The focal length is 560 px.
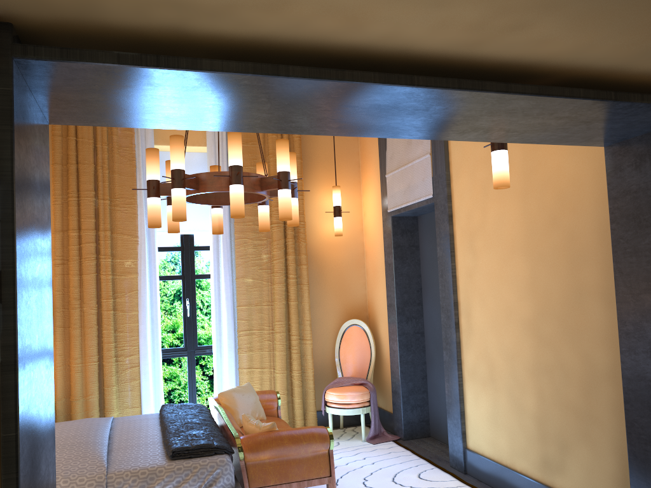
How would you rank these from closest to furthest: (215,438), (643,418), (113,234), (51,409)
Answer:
(51,409), (643,418), (215,438), (113,234)

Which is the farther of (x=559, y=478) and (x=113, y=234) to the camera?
(x=113, y=234)

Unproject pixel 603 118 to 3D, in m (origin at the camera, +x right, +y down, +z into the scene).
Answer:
(1.10, -0.54, 2.23)

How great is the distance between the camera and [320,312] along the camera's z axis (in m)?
6.06

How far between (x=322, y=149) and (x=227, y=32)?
4.70 m

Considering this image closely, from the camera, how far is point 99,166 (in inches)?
208

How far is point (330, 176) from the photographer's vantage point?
6.20 m

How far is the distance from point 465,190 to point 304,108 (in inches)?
104

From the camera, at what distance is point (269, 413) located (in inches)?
195

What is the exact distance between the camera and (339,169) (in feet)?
20.5

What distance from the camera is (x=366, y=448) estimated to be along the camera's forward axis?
5.16 meters

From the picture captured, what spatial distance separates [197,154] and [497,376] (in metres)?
3.79

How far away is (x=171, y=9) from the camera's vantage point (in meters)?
1.40

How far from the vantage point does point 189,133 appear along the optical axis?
576 centimetres

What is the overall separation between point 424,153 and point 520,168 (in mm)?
1235

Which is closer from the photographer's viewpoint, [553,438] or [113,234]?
[553,438]

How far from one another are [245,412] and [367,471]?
3.59 feet

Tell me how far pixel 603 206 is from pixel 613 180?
38cm

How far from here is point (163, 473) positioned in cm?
317

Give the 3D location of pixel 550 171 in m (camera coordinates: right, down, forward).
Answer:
(1.36, -0.51, 3.41)

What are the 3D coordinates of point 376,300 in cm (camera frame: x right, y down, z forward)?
(54, 48, 600)

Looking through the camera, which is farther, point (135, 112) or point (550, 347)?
point (550, 347)

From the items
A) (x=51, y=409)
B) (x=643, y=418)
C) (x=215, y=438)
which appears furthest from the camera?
(x=215, y=438)
